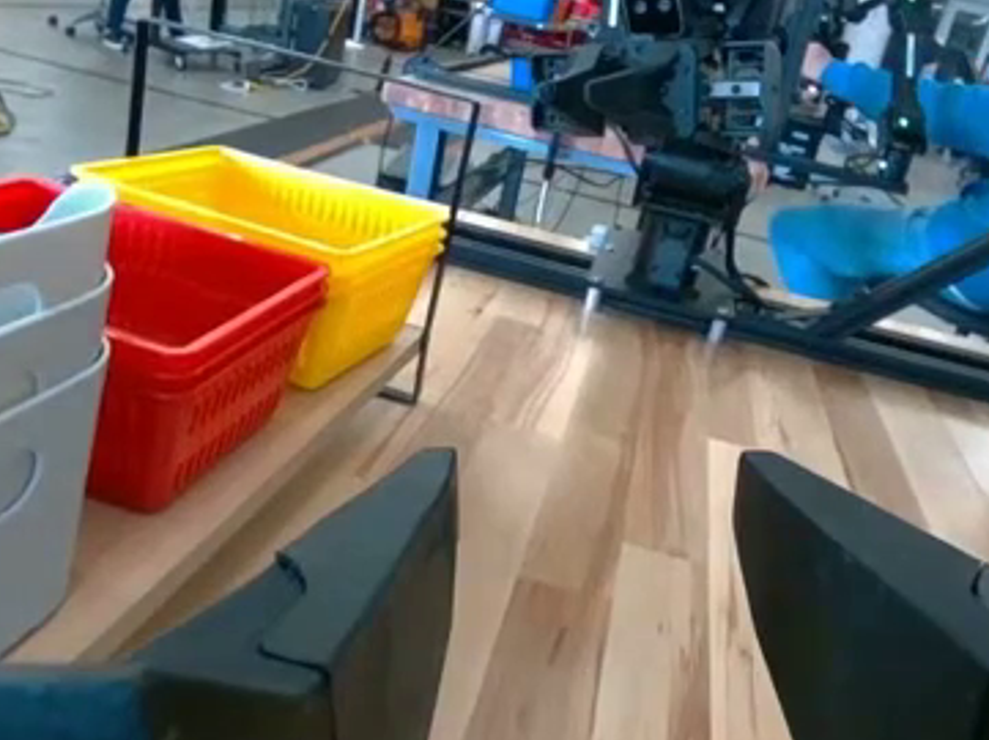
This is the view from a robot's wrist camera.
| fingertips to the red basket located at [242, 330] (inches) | 10.0 |
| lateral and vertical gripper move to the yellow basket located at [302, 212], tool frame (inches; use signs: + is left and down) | 5.5, 1.9 |
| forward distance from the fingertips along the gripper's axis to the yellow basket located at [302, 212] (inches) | 15.5 |
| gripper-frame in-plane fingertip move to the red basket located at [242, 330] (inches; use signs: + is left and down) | 4.7, 2.2 |
